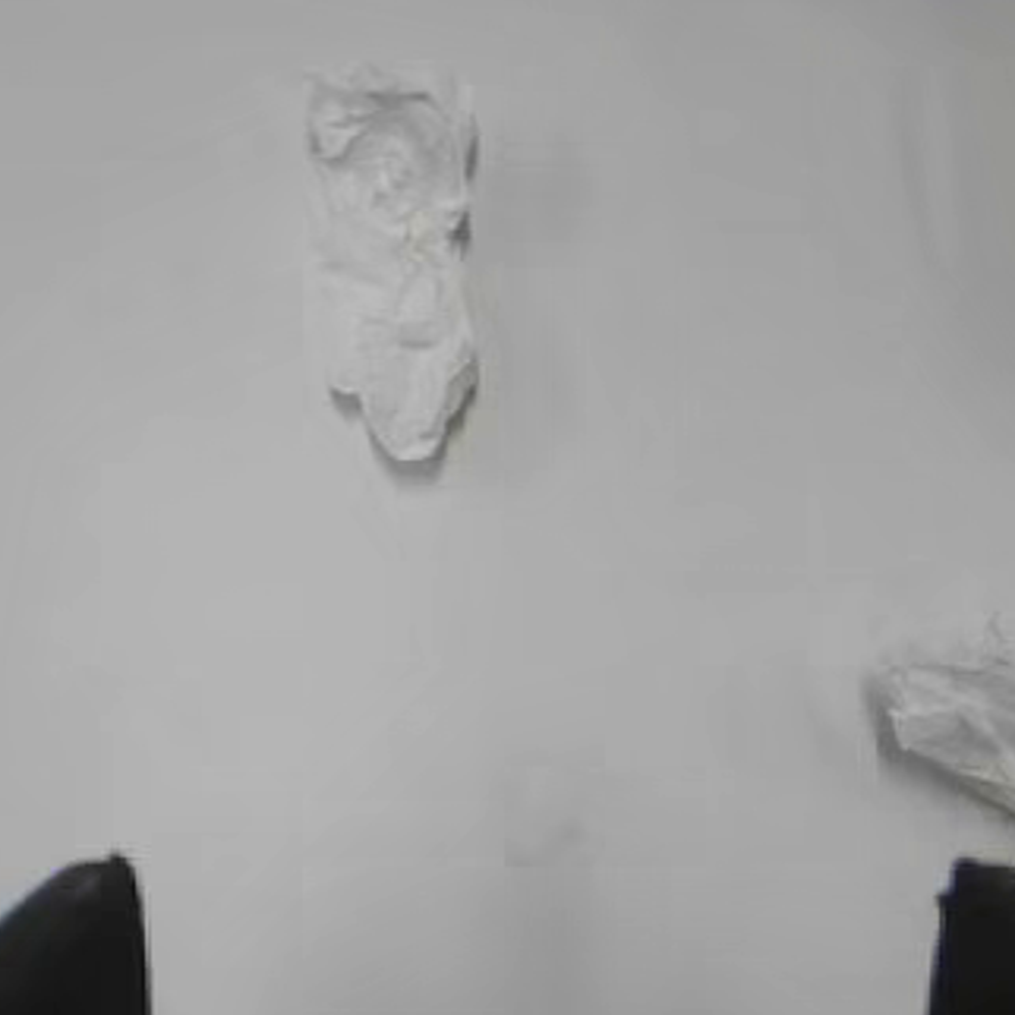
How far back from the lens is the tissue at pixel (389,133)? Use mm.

397 mm

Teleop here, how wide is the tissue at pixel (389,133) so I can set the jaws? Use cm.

3.9 cm

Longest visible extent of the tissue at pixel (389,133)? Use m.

0.099 m

